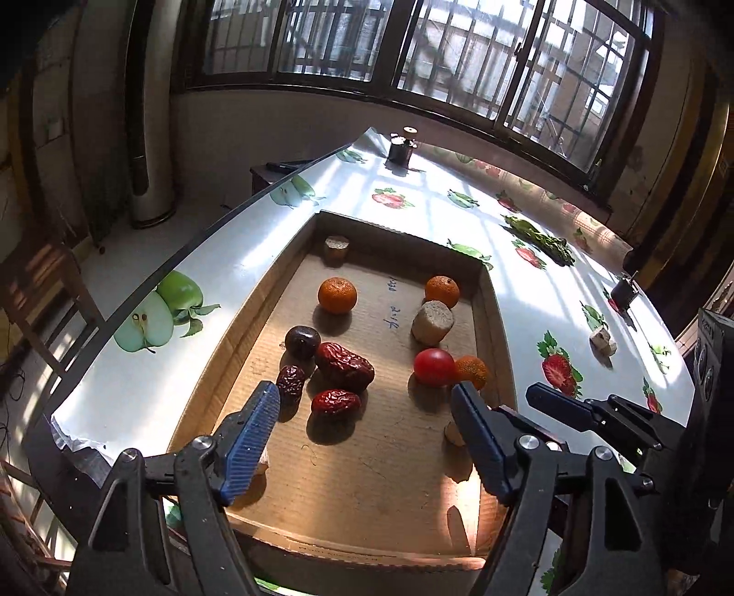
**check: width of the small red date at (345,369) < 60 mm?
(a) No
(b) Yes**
(b) Yes

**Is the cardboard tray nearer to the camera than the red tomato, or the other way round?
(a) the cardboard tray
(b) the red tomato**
(a) the cardboard tray

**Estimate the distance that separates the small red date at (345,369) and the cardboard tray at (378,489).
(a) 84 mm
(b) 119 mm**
(a) 84 mm

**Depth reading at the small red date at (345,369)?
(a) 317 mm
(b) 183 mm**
(b) 183 mm

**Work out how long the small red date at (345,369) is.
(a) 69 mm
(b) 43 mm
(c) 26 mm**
(b) 43 mm

